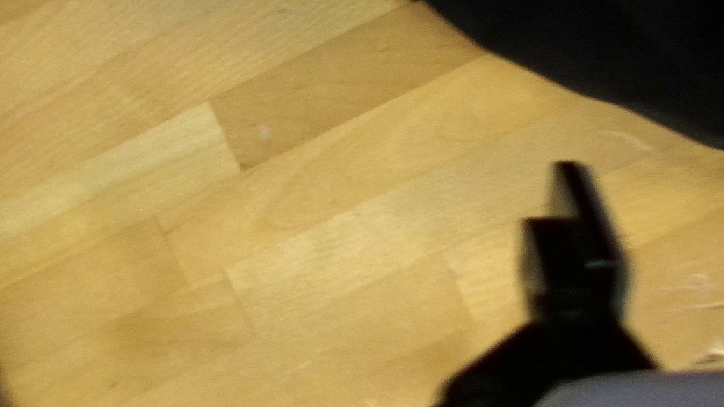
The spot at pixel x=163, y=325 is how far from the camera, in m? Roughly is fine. Estimated at 0.27m.
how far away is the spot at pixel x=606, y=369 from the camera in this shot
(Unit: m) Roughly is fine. 0.10m or so.
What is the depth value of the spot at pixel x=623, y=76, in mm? The spot at pixel x=623, y=76 sits about 232mm away.
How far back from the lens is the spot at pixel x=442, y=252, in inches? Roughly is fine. Looks like 10in.
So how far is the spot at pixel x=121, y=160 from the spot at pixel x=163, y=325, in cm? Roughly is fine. Approximately 6cm.
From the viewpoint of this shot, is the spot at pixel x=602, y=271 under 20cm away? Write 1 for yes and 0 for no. 1
